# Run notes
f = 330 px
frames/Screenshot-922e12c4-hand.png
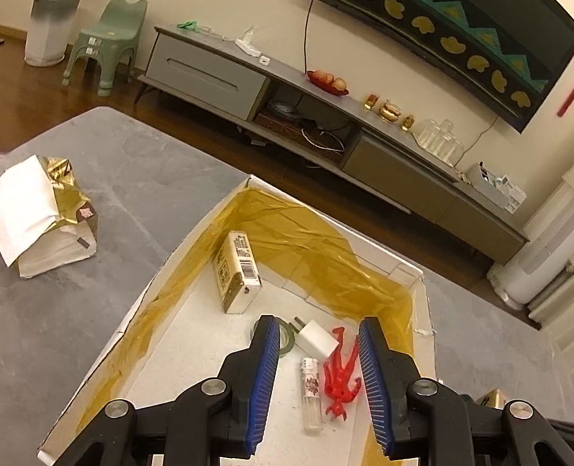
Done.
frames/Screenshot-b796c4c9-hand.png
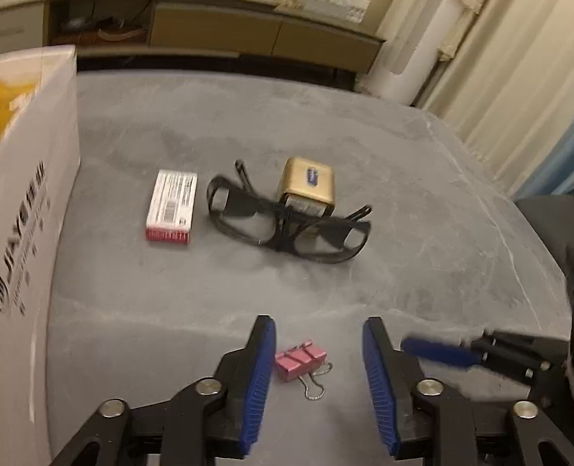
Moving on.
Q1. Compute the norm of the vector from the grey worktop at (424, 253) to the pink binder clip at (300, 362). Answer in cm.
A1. 20.4 cm.

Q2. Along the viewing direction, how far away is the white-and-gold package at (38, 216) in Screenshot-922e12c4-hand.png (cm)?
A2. 24.3 cm.

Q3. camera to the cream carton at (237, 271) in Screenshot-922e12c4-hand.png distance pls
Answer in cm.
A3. 32.1 cm.

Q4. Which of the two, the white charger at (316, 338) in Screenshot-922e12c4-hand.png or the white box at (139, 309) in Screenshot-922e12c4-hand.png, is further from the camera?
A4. The white charger.

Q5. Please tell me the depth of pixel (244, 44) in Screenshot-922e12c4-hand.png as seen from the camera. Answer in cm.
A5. 146.6 cm.

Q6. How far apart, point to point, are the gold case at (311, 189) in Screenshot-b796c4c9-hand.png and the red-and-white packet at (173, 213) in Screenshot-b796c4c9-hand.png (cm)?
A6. 11.7 cm.

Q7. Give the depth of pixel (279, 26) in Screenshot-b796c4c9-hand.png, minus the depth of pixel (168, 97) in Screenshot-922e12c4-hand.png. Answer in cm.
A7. -46.9 cm.

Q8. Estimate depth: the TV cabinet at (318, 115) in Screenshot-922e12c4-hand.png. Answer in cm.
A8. 169.0 cm.

